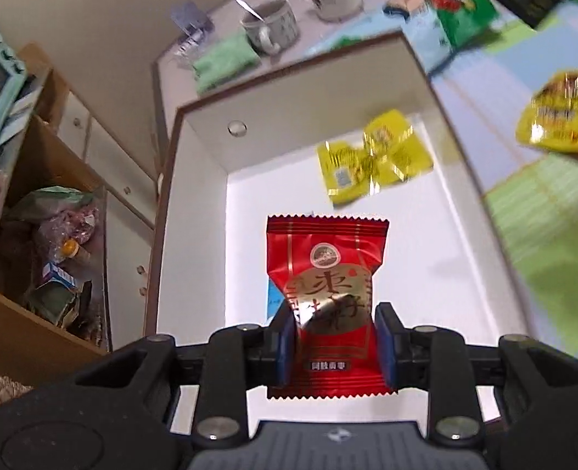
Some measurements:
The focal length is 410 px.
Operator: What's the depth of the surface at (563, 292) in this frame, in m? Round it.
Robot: Depth: 0.28 m.
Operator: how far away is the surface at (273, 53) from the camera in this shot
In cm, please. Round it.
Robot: It's 60 cm away.
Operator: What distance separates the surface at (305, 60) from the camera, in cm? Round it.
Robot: About 37 cm from the camera.
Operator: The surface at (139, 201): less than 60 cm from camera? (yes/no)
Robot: No
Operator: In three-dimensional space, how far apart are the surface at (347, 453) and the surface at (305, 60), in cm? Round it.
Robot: Looks like 38 cm.
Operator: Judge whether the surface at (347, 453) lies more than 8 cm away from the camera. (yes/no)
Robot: No
